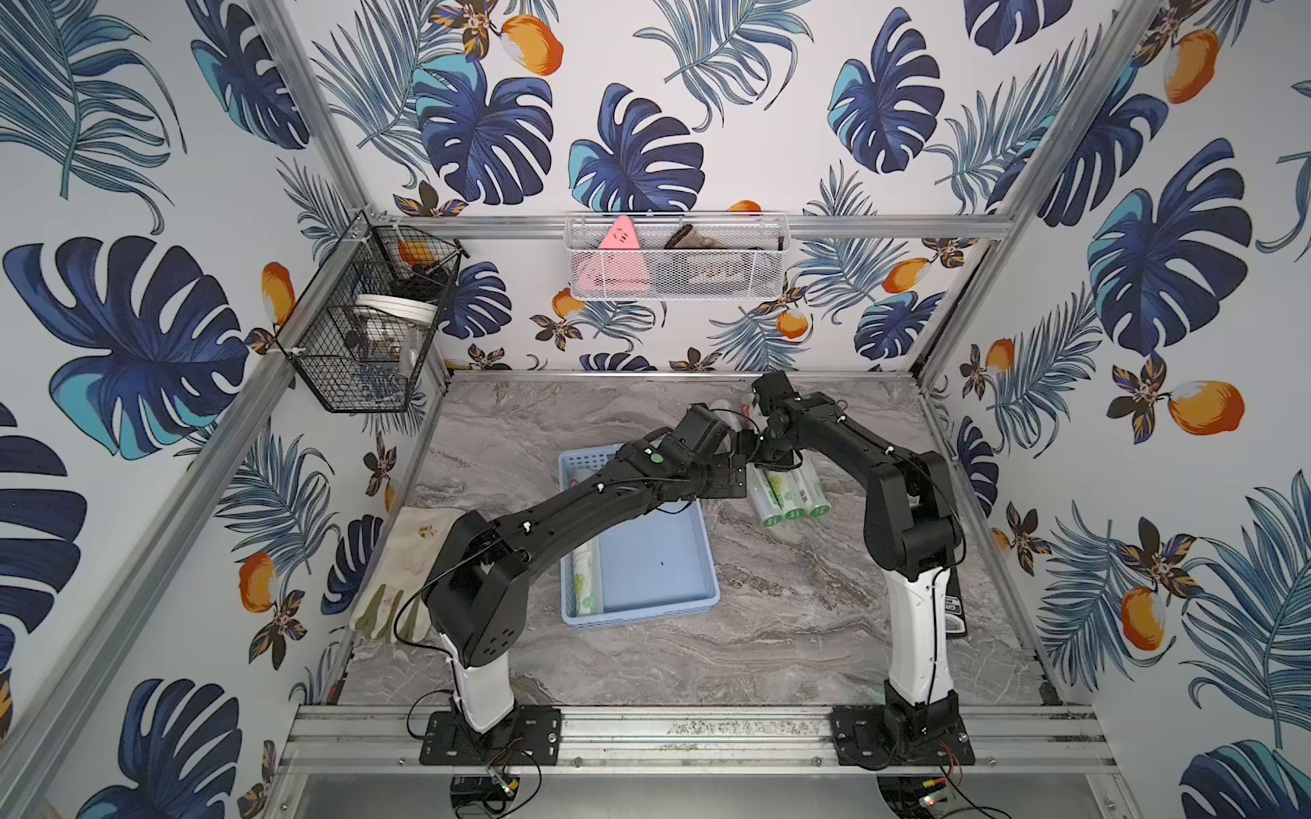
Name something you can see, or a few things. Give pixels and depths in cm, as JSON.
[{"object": "brown item in basket", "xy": [686, 238], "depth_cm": 92.3}, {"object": "aluminium front rail", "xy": [599, 738], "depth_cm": 77.1}, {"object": "pink triangular item", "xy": [614, 269], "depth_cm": 88.7}, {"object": "white bowl in basket", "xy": [395, 312], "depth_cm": 79.6}]
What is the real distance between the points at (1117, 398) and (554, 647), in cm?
93.9
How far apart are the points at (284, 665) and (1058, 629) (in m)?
1.226
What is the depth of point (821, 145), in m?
0.864
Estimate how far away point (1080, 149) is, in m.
0.823
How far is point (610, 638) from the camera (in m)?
0.855
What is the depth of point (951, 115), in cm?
82.8
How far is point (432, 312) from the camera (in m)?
0.844
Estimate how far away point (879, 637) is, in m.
0.854
